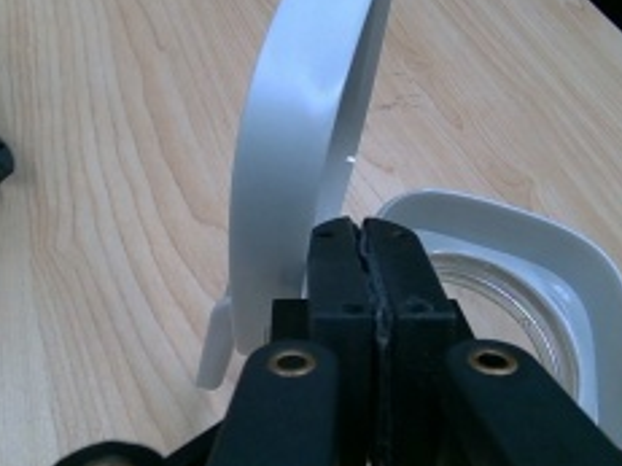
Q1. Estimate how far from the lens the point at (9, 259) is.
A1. Seen from the camera, the point at (9, 259) lies at a depth of 9.7 inches.

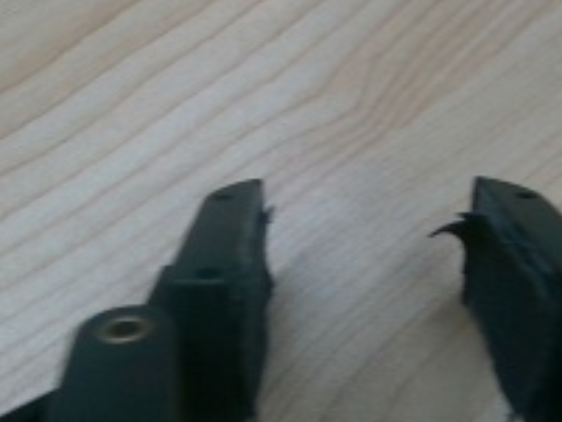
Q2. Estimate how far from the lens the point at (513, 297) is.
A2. Seen from the camera, the point at (513, 297) lies at a depth of 3.1 inches.

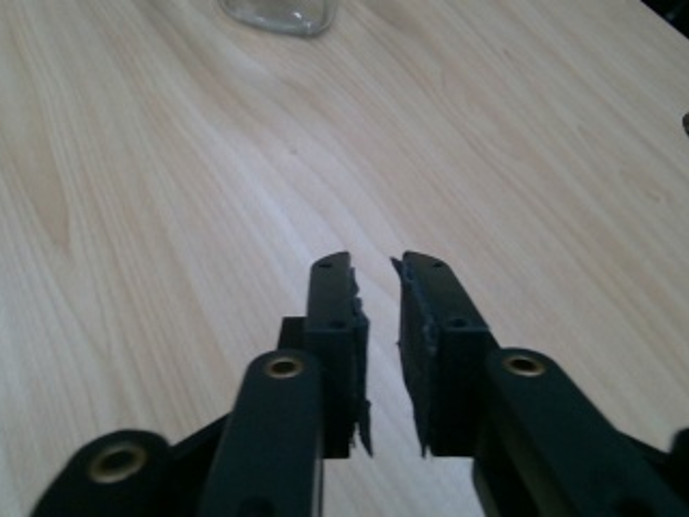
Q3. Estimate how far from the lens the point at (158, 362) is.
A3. Seen from the camera, the point at (158, 362) lies at a depth of 6.9 inches.

